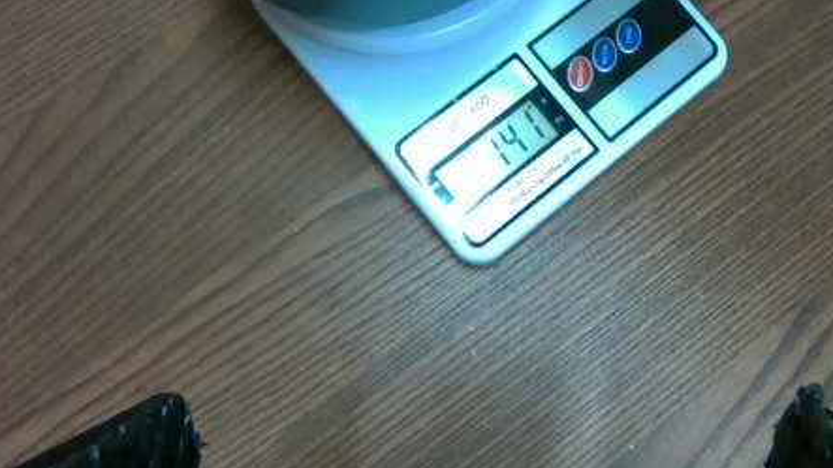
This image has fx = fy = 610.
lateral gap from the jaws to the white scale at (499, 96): 0.2 cm right
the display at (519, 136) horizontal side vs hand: right
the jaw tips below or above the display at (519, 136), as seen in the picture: below
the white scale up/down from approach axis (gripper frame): 0.3 cm up
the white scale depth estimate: 26.0 cm
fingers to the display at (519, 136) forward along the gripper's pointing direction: 17.6 cm
